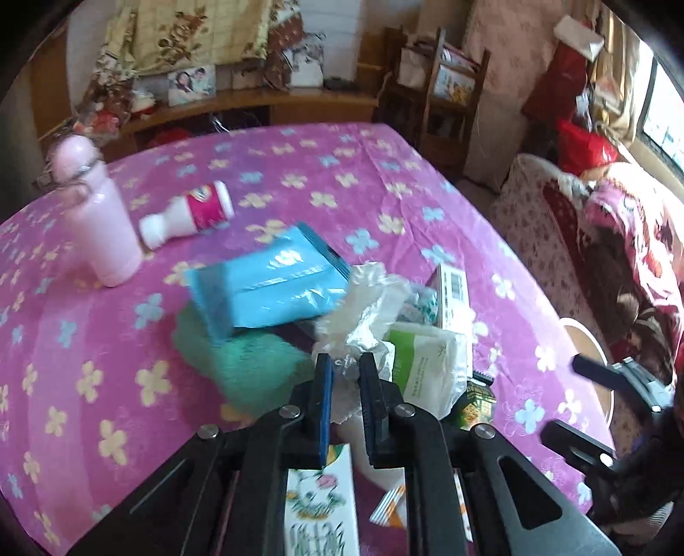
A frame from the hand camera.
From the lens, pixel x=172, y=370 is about 0.177 m away.
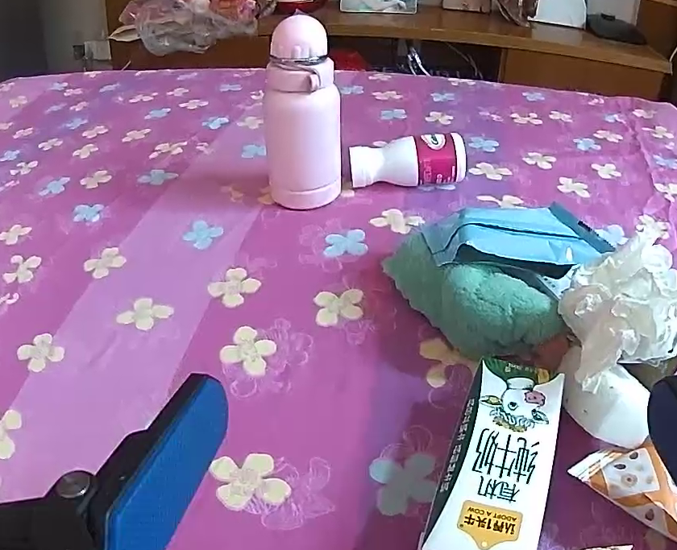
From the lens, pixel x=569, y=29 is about 1.373 m away.
